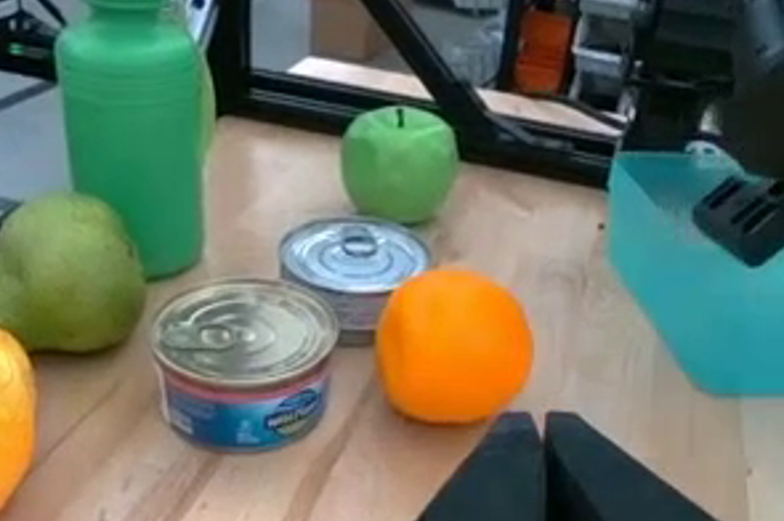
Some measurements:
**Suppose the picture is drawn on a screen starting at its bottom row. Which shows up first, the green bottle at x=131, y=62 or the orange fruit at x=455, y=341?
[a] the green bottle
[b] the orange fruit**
[b] the orange fruit

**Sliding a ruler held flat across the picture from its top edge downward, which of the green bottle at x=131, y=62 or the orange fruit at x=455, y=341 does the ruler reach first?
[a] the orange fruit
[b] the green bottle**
[b] the green bottle

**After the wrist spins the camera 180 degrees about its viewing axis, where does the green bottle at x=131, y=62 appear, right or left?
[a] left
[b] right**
[b] right

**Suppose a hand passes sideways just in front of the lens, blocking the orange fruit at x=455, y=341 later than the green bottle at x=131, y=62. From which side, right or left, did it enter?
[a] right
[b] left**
[b] left

